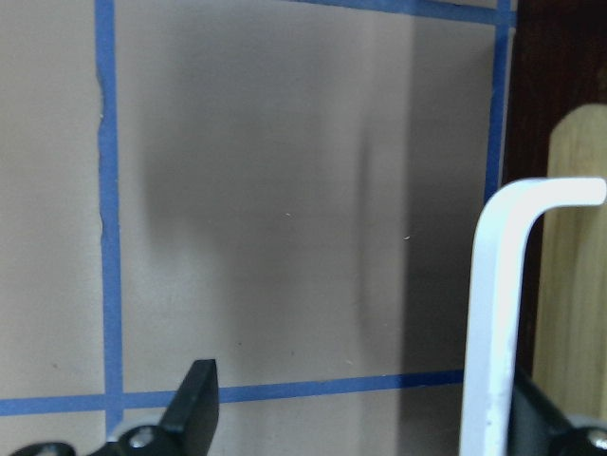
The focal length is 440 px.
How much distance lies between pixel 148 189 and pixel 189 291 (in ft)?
0.214

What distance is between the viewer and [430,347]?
309mm

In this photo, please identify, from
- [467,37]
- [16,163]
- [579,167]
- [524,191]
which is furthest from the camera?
[467,37]

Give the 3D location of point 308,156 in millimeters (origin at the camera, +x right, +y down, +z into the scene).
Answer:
(-2, -44, 275)

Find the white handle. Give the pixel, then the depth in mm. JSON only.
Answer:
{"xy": [493, 314], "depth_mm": 132}

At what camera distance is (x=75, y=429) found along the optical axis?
267 mm

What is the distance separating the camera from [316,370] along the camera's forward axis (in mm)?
294

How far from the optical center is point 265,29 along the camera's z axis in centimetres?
26.0

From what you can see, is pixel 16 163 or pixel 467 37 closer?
pixel 16 163

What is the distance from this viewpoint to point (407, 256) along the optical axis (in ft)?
0.974

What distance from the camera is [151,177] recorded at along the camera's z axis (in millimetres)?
257

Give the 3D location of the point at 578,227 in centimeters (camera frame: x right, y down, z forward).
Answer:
(9.7, 0.0, 16.0)

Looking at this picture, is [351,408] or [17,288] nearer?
[17,288]

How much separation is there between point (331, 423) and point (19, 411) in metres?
0.192

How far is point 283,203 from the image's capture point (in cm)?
27.5

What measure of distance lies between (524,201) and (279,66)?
0.176 m

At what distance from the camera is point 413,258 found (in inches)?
11.74

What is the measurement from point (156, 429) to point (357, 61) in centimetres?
23.6
